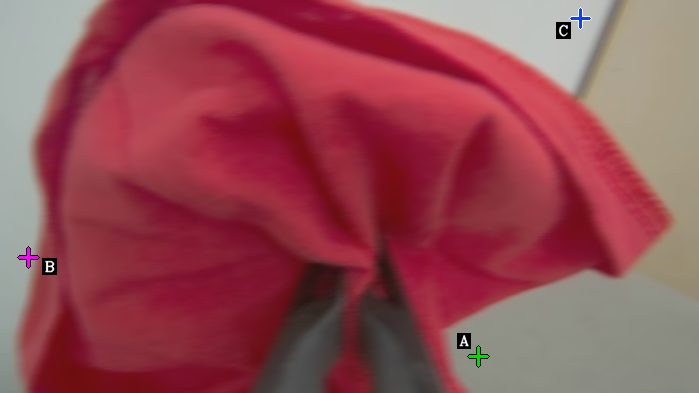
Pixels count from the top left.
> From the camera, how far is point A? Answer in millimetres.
319 mm.
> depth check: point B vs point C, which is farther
Point C.
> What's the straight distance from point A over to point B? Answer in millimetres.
354 mm.
